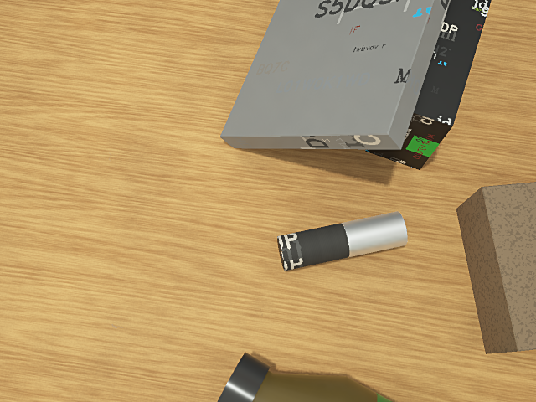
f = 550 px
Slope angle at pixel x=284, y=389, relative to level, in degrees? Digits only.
43
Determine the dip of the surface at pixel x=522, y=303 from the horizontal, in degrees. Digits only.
0
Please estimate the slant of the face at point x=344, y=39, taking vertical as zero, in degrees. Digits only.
50
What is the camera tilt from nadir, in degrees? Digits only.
17
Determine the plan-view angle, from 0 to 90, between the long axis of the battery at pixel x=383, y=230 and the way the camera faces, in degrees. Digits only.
78
